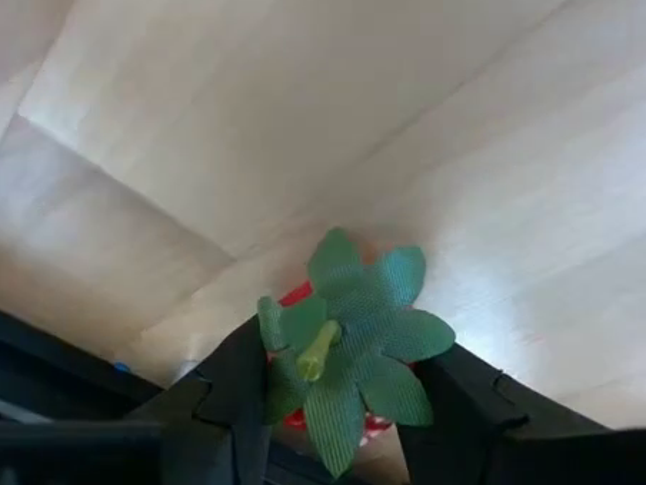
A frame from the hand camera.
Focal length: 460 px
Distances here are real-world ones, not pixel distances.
Please determine how far apart the point at x=488, y=281 and the point at x=346, y=251 are.
1.1 inches
Quick one: depth of the point at x=13, y=261?
3.4 inches
From this vantage point, how far off is the point at x=598, y=339?
4.0 inches
